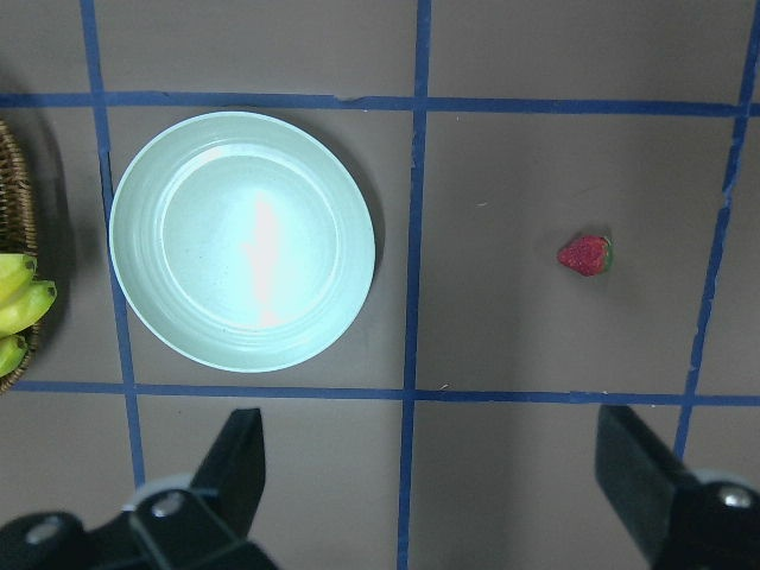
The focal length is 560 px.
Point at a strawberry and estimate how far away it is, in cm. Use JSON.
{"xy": [587, 254], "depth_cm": 41.2}
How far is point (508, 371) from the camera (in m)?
0.465
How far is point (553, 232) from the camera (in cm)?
43.3
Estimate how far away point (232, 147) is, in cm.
40.6
